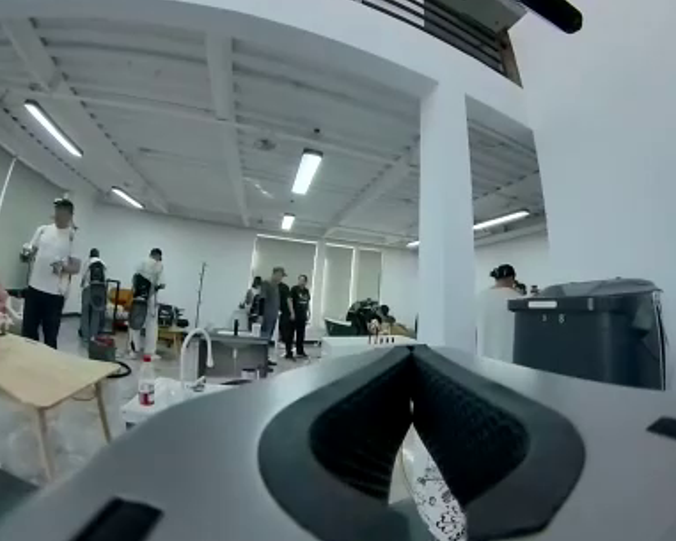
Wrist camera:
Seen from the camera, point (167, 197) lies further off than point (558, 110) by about 3.84 m.
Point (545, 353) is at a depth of 0.84 m.
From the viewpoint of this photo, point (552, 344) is 0.81 m away.
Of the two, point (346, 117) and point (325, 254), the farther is point (325, 254).
